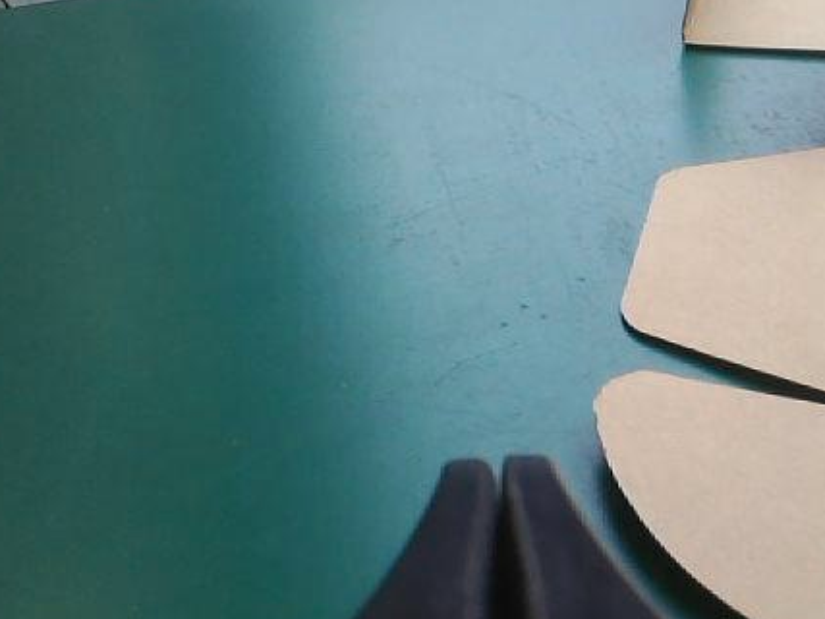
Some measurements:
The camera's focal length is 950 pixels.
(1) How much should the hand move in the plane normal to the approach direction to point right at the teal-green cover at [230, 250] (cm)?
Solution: 12.3 centimetres to the left; 7.9 centimetres down
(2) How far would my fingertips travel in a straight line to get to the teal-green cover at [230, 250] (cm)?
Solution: 36.5 centimetres
